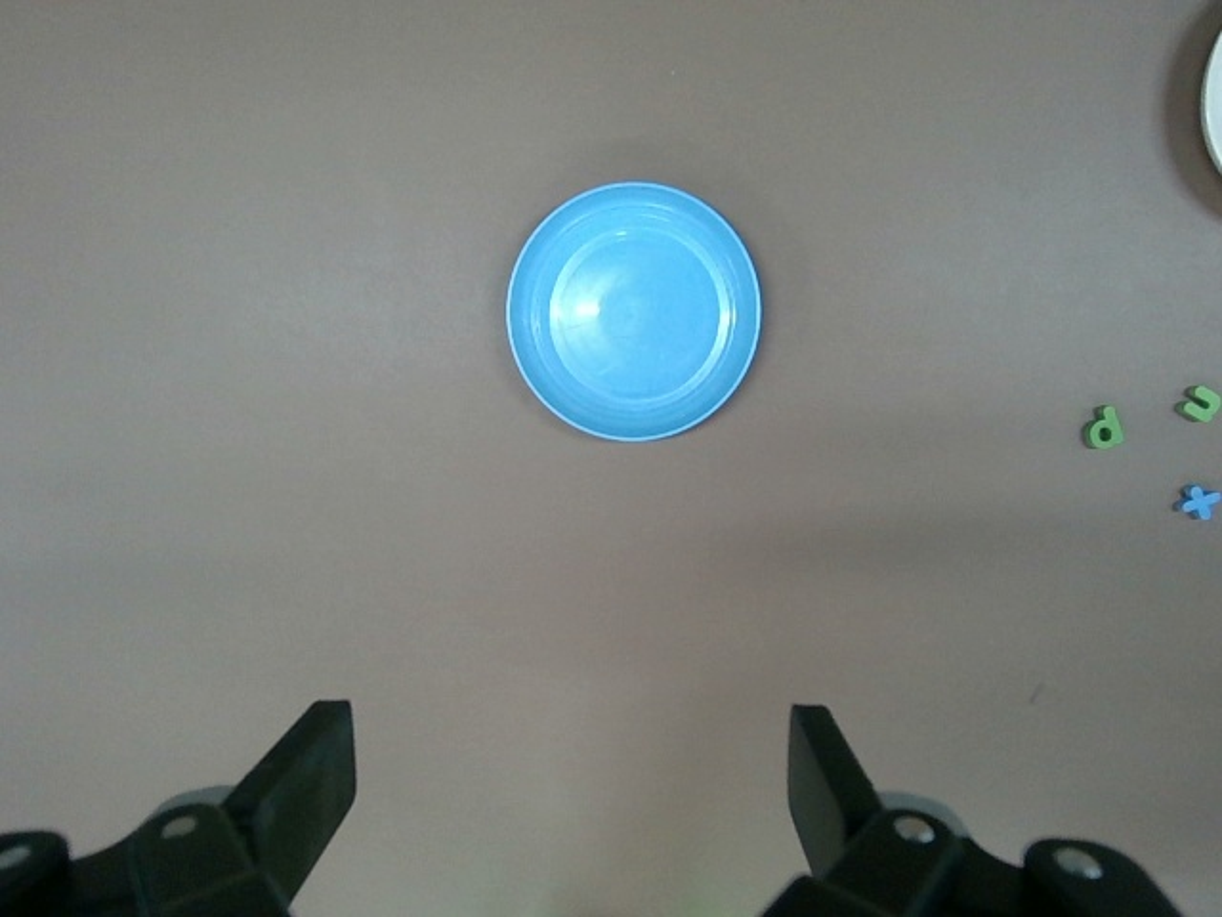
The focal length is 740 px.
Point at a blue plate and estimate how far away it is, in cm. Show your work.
Position in the image: (634, 287)
Edge pixels: (633, 184), (633, 440)
Size in pixels = 440 - 184 = 256 px
Real size ~ 20.0 cm
Depth = focal length * real size / size in pixels = 740 * 20.0 / 256 = 57.8 cm
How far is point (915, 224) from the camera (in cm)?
58.4
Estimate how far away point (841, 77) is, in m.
0.57
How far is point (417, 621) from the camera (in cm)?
65.2
